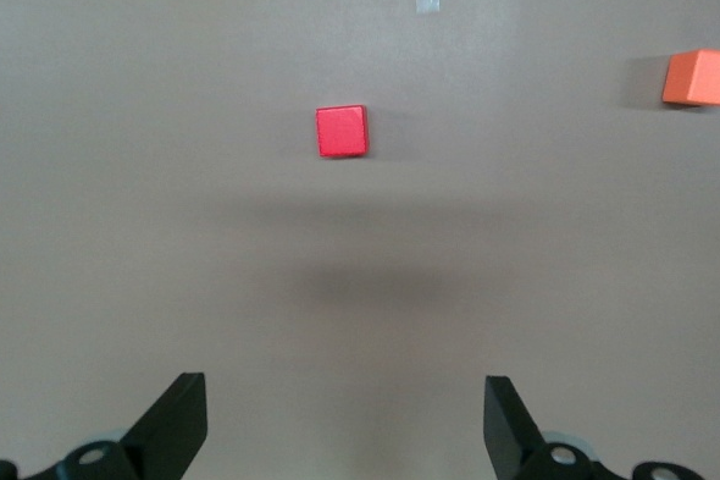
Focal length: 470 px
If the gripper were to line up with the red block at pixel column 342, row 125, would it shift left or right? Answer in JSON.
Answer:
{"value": "left"}
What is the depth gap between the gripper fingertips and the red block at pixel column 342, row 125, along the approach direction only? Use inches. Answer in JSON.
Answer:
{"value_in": 12.8}
